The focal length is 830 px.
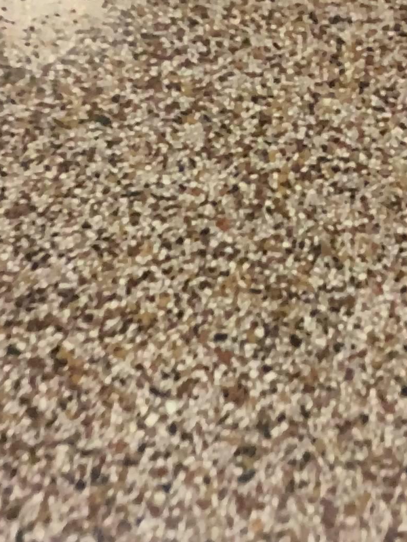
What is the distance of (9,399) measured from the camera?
1.21 metres

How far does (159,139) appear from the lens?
4.92 feet

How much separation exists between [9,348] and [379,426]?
1.84ft

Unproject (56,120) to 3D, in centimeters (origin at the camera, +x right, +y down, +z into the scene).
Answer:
(-27, -27, 151)

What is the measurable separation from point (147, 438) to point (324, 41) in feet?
3.01

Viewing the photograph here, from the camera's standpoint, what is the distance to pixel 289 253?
1380 mm

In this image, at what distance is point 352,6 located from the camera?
1739mm

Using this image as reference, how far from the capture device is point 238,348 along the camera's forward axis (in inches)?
50.3

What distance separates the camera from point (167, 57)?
1617 mm

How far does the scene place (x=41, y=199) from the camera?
141 cm

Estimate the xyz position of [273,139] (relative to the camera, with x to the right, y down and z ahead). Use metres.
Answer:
(0.13, -0.24, 1.52)

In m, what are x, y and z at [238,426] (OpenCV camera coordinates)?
(0.05, 0.22, 1.21)

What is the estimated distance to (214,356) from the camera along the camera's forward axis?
1268 millimetres

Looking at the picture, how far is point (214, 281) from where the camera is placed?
4.40 feet
